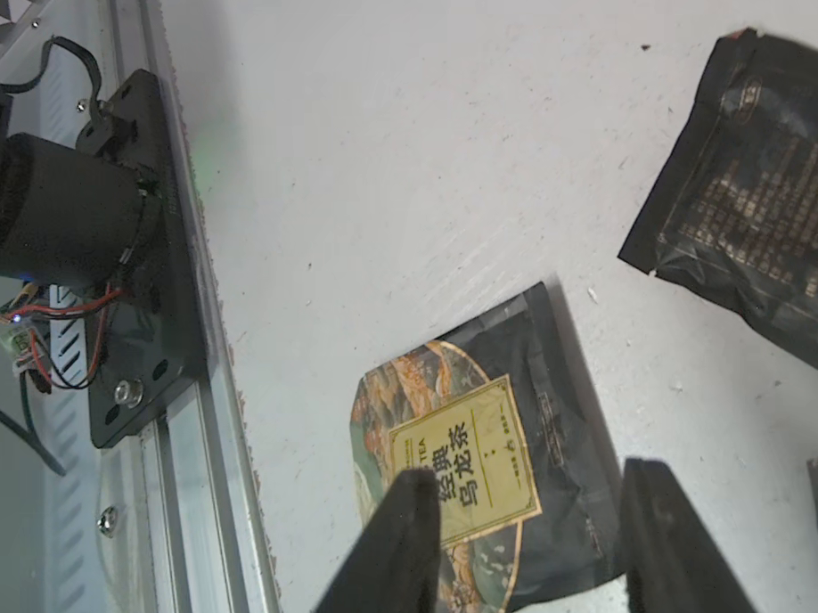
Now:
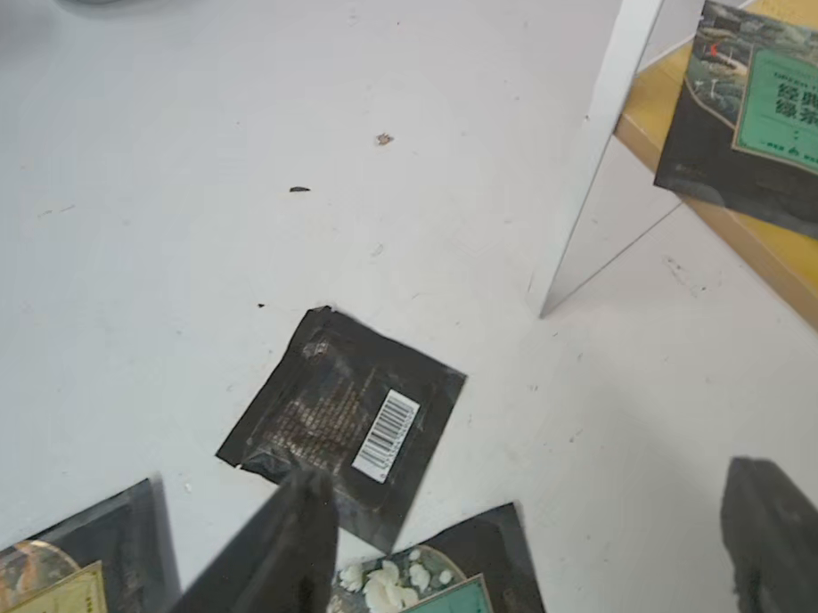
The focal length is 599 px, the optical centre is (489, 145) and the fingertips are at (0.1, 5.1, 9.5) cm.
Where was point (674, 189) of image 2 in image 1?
out of view
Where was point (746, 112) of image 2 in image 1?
out of view
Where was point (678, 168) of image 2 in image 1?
out of view
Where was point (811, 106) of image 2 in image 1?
out of view
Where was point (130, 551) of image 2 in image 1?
[538, 367]
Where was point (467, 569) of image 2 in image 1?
out of view
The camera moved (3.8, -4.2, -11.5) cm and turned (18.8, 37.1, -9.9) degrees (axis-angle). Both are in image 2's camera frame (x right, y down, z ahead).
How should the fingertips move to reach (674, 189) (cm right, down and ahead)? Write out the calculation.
In image 1: out of view, so can't triangulate
Depth: about 17.8 cm
Right of the camera = (x - centre x) * depth / focal length = (674 - 489) * 17.8 / 599 = 5.5 cm
Down from the camera = (y - centre y) * depth / focal length = (189 - 145) * 17.8 / 599 = 1.3 cm
From the fingertips = (right, down, depth) - fingertips = (5.5, 1.3, 17.8) - (0.1, 5.1, 9.5) = (5.4, -3.8, 8.3) cm
Between the fingers? no
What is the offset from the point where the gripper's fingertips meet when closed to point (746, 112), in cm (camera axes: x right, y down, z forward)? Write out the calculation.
In image 1: out of view, so can't triangulate
Depth: about 19.6 cm
Right of the camera = (x - centre x) * depth / focal length = (746 - 489) * 19.6 / 599 = 8.4 cm
Down from the camera = (y - centre y) * depth / focal length = (112 - 145) * 19.6 / 599 = -1.1 cm
From the fingertips = (right, down, depth) - fingertips = (8.4, -1.1, 19.6) - (0.1, 5.1, 9.5) = (8.3, -6.2, 10.1) cm
Between the fingers? no
